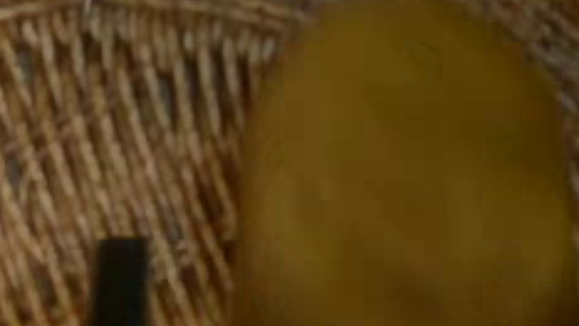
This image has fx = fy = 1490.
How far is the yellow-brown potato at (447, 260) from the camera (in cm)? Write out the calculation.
True size ~ 5.8 cm
Opposite edges: (233, 260), (577, 260)
Apparent size = 577 - 233 = 344 px
Distance from the camera = focal length * true size / apparent size = 1490 * 5.8 / 344 = 25.1 cm
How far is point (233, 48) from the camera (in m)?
0.288
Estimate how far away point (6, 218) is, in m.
0.286
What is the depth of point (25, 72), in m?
0.294
